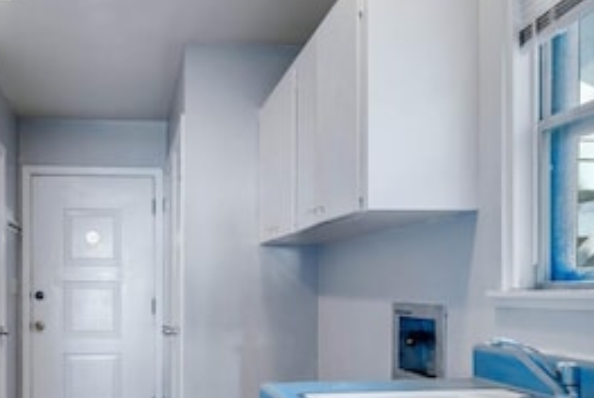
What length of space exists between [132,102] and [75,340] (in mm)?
1744

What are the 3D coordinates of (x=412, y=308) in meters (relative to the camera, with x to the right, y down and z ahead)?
(0.38, 0.39, 2.10)

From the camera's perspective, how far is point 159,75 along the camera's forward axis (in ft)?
11.9

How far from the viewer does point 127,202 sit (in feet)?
14.2

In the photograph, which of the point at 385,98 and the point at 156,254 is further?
the point at 156,254

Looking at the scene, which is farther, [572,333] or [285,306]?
[285,306]

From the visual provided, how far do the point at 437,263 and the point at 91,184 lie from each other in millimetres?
3033

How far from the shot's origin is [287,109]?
2578 mm

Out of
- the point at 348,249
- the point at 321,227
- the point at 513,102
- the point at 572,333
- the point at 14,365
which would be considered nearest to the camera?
the point at 572,333

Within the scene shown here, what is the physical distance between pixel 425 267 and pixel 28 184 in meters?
3.18

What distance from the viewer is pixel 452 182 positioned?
1794mm

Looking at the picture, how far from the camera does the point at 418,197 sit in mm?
1770

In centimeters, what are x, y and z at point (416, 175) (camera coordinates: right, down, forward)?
(31, -5, 177)

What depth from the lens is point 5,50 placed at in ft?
10.2

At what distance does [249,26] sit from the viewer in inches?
120

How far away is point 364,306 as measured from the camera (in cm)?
250

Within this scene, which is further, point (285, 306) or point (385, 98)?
point (285, 306)

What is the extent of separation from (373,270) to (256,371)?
0.97 metres

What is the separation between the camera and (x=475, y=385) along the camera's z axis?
1.56m

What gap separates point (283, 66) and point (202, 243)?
1.02m

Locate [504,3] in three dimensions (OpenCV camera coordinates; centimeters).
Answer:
(52, -49, 181)

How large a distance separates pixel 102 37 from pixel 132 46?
0.18 meters

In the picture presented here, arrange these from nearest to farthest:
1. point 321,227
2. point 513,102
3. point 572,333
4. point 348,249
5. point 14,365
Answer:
point 572,333, point 513,102, point 321,227, point 348,249, point 14,365
